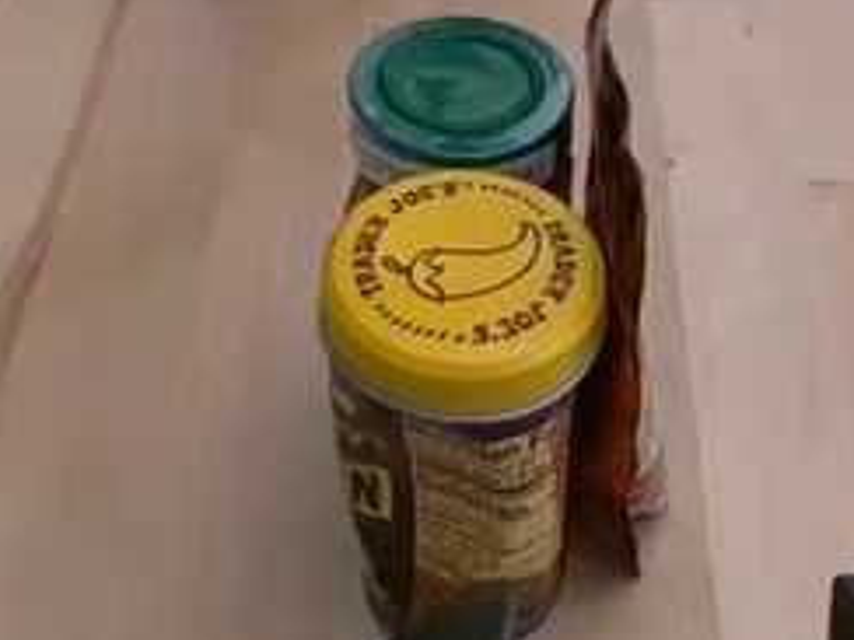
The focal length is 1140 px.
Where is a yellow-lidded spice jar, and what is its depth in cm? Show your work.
Position in the image: (460, 264)
Opposite edges: (334, 402), (572, 402)
Apparent span = 572 - 334 = 238 px
True span: about 4.2 cm
Distance = focal length * true span / apparent span = 1140 * 4.2 / 238 = 20.1 cm
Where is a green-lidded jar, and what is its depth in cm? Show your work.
Position in the image: (460, 85)
Opposite edges: (352, 112), (572, 108)
Apparent span = sqrt((572 - 352)^2 + (112 - 108)^2) = 220 px
True span: about 4.2 cm
Distance = focal length * true span / apparent span = 1140 * 4.2 / 220 = 21.8 cm
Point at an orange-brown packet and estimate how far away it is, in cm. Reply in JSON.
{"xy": [614, 424], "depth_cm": 21.9}
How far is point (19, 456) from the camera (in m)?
0.287
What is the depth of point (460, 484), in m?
0.205
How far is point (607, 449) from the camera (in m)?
0.225
